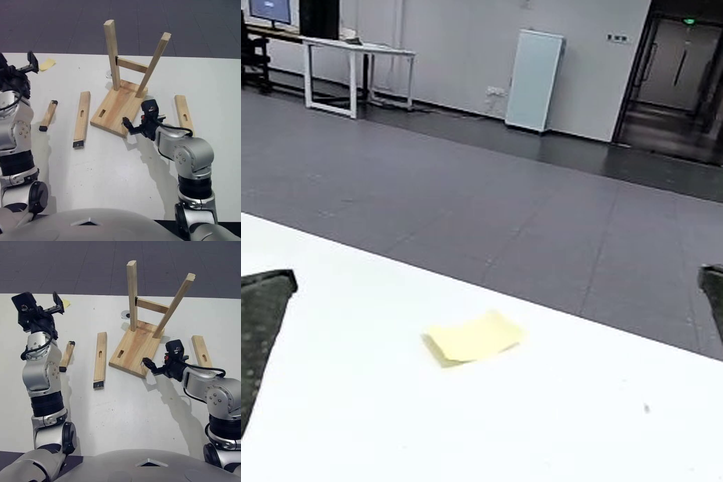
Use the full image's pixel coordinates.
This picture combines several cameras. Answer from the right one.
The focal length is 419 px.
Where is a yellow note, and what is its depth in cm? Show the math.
Pixel: (474, 336)
Edges: (430, 350), (519, 327)
Span in pixels = √((519 - 430)² + (350 - 327)²) = 92 px
True span ≈ 9.3 cm
Depth = focal length × true span / span in pixels = 419 × 9.3 / 92 = 42.4 cm
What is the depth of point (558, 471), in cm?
29.6
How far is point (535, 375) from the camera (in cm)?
38.0
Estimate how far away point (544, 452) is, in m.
0.307
